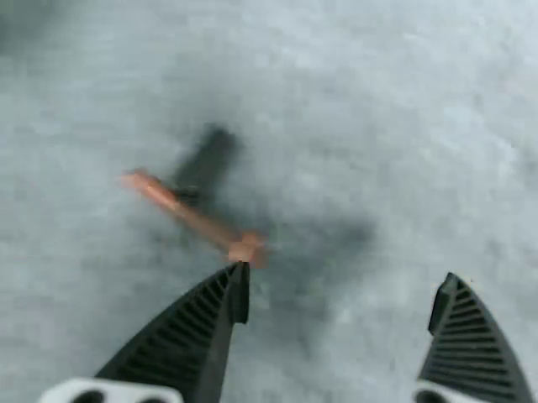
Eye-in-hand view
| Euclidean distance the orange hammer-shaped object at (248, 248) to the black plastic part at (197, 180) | 39 mm |
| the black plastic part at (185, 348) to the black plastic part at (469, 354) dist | 64 mm |
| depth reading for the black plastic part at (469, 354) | 84 mm |
